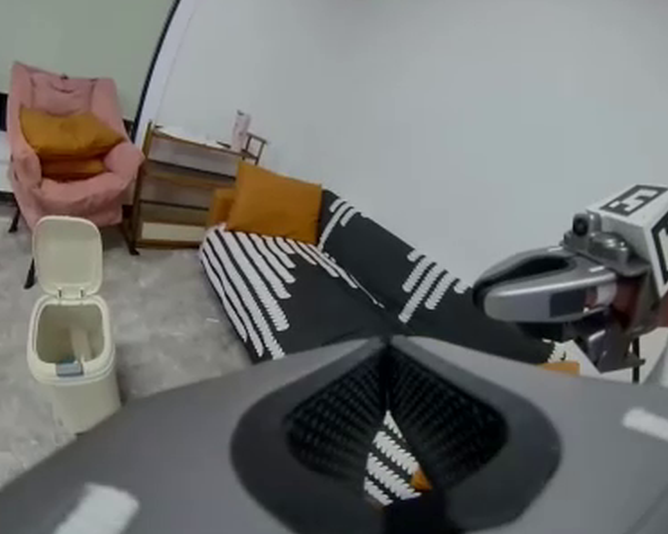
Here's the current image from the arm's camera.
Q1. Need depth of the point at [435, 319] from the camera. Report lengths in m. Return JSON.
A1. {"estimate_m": 1.10}

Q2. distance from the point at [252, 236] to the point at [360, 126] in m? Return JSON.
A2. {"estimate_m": 0.88}

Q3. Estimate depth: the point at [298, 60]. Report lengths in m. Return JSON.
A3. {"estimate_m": 1.56}

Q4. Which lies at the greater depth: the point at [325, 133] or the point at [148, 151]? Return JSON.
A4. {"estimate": "point at [325, 133]"}

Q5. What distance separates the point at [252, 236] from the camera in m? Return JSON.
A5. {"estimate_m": 1.35}

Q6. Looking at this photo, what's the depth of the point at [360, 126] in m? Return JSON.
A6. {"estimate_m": 1.44}

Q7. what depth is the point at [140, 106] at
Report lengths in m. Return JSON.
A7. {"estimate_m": 1.38}

